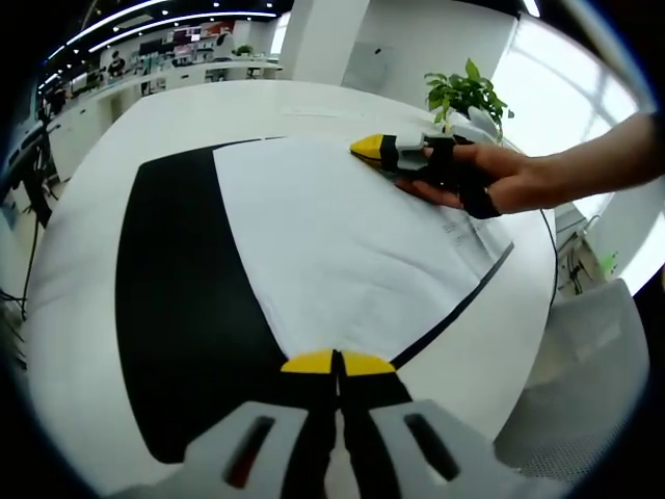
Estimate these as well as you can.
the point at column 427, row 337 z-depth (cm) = 14
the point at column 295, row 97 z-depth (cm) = 53
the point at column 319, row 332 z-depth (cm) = 13
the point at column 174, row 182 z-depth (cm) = 18
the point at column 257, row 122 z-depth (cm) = 33
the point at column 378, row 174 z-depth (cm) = 27
